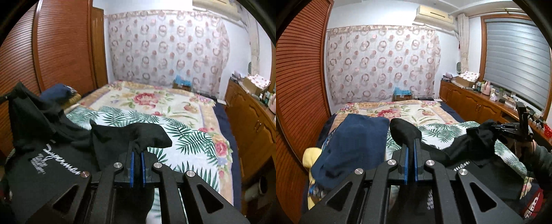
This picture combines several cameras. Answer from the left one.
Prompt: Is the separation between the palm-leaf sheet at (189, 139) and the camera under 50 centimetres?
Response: yes

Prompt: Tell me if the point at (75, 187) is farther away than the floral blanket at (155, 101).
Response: no

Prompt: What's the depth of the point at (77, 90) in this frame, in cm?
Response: 102.6 centimetres.

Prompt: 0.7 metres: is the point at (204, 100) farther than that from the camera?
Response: yes

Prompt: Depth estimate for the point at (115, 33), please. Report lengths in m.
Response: About 1.592 metres from the camera.

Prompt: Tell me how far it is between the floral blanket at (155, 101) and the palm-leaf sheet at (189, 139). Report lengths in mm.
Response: Estimated: 728 millimetres.

